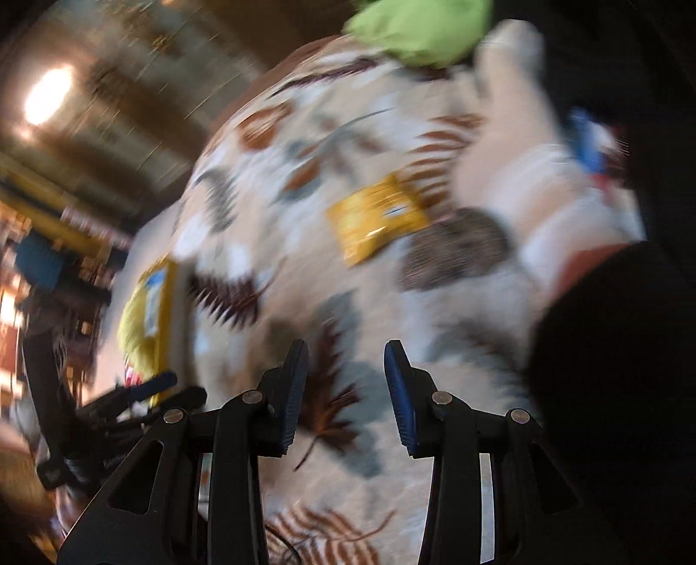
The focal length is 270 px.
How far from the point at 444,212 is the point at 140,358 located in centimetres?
37.0

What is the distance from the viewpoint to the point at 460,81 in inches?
7.96

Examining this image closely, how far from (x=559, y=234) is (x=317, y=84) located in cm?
41.5

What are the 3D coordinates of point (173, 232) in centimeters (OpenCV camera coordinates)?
(-33.8, -10.1, 44.6)

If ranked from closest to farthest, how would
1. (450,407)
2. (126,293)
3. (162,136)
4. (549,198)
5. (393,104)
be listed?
(450,407) < (549,198) < (393,104) < (162,136) < (126,293)

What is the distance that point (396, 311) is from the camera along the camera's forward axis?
20.4 centimetres

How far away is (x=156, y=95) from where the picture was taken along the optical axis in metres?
0.77

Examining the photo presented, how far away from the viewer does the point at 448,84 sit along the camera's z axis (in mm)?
227

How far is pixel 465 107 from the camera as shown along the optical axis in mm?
212

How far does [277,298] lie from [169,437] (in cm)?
20.6

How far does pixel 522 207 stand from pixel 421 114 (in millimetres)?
163

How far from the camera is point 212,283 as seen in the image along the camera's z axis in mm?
319

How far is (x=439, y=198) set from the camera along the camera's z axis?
21.4 cm

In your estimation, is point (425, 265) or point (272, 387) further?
point (425, 265)

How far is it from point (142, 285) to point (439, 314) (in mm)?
394

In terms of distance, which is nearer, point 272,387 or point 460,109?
point 272,387

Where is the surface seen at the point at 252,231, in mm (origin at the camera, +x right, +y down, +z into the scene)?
(-109, -61, 300)

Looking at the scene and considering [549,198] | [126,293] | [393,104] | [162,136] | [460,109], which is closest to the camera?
[549,198]

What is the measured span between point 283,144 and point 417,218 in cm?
23.6

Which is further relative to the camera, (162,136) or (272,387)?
(162,136)

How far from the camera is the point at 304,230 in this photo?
0.873 feet

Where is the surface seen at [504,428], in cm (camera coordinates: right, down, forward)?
(4.9, 4.5, 6.3)

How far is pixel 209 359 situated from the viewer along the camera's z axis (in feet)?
0.93
